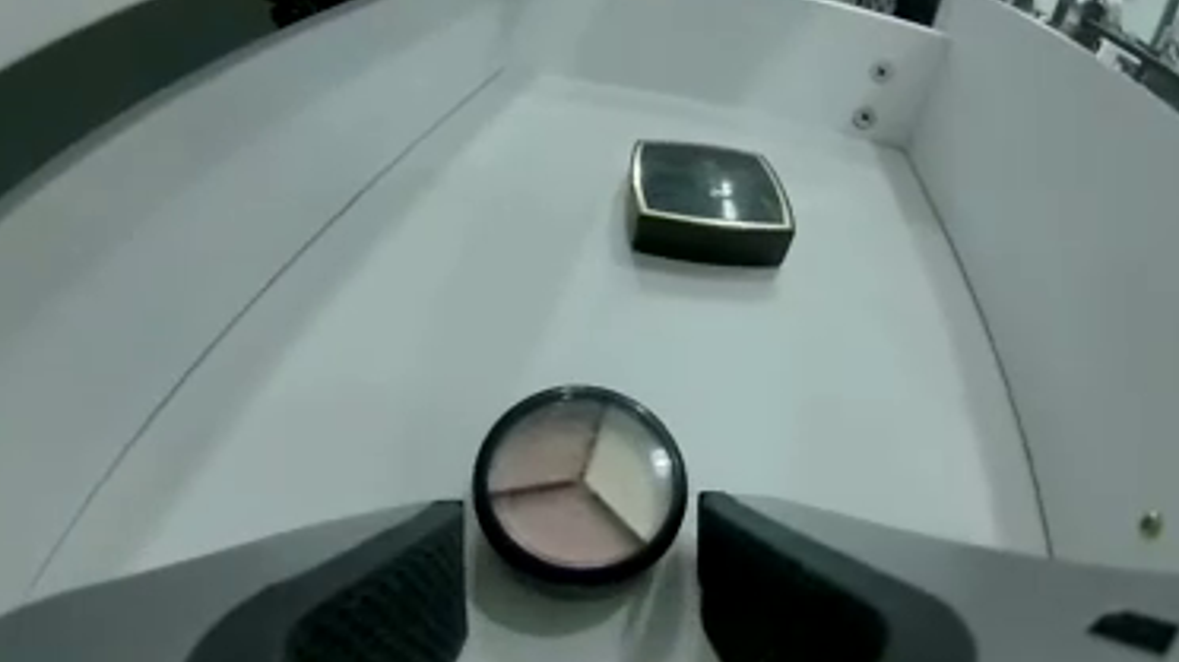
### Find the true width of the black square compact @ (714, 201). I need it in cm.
Best guess: 6.5 centimetres.

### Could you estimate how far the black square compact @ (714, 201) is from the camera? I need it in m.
It's roughly 0.182 metres from the lens.

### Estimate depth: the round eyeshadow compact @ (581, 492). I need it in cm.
I'd say 9.6 centimetres.

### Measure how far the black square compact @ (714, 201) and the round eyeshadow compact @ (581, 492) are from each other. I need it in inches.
They're about 4.9 inches apart.

